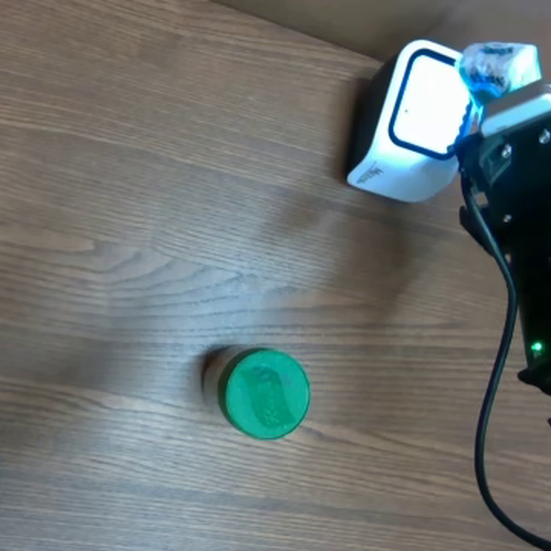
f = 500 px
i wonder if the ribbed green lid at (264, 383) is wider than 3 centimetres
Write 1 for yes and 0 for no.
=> 1
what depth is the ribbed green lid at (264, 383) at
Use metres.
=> Approximately 0.37 metres.
